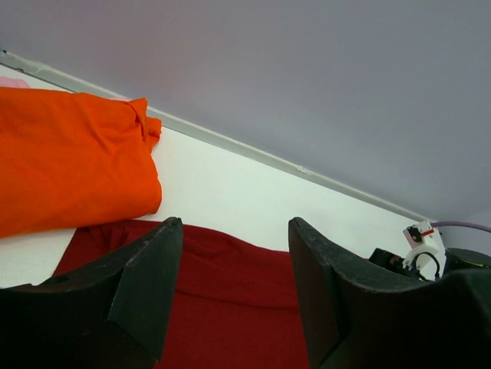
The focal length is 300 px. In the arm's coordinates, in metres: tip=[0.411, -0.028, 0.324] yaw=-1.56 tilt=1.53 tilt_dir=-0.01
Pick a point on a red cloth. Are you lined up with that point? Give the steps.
Red cloth: at (235, 317)
Where the gripper would land if lowered straight down: (122, 331)
Error right in the image ≈ 0.155 m
Error up in the image ≈ 0.034 m
Image right, in the arm's axes = (cos(yaw), sin(yaw)) = (cos(-1.56), sin(-1.56)) = (0.011, -1.000)
Image up, in the arm's axes = (-sin(yaw), cos(yaw)) = (1.000, 0.011)
Move = error right * image right + error up * image up = 0.155 * (0.011, -1.000) + 0.034 * (1.000, 0.011) = (0.036, -0.155) m
New position = tip + move = (0.411, -0.028) + (0.036, -0.155) = (0.447, -0.183) m
Length of the move = sqrt(0.036^2 + (-0.155)^2) = 0.159 m
Lined up (within 0.02 m)? 0.159 >= 0.02, so no
